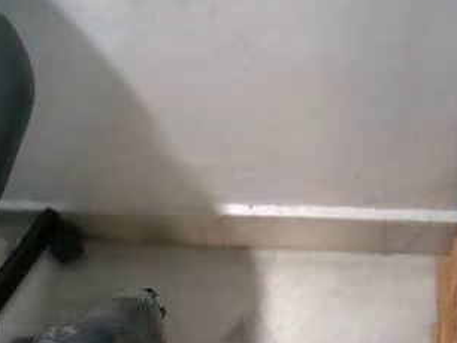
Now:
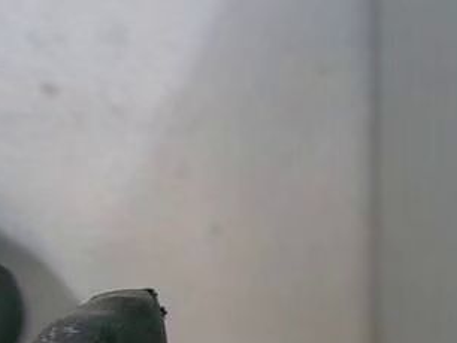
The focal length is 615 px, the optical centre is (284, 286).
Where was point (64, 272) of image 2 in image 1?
[82, 19]
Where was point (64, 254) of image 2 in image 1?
out of view
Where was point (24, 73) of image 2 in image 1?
out of view
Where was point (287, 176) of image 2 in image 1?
out of view
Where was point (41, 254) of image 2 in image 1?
out of view
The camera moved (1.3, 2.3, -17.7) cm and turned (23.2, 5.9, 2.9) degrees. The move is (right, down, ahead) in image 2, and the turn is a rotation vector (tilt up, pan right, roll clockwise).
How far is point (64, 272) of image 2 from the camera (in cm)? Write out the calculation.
Same point in image 1: (82, 19)
Lens distortion: small
Corrected for the turn = (82, 19) rotated by (-23.2, -5.9, -2.9) degrees = (22, 290)
Shift in x = 22 − 64 = -42 px
Pixels from centre = 22 − 284 = -262 px
Depth = (focal length × move right − pixels from centre × move ahead) ÷ shift = (615 × 1.3 − (-262) × (-17.7)) ÷ (-42) = (799.5 − 4637.4) ÷ (-42) = -3837.9 ÷ (-42) = 91.4 cm
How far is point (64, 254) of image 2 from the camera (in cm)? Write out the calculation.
Same point in image 1: out of view, so can't triangulate
Estimated depth ≈ 89.9 cm
